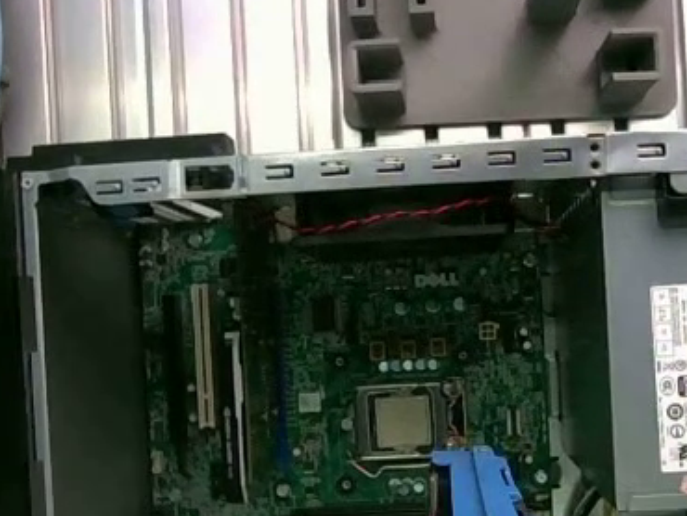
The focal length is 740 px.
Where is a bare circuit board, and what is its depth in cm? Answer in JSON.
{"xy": [311, 405], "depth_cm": 44.4}
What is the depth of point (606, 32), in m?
0.454
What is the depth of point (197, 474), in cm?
44.5
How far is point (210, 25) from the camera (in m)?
0.463
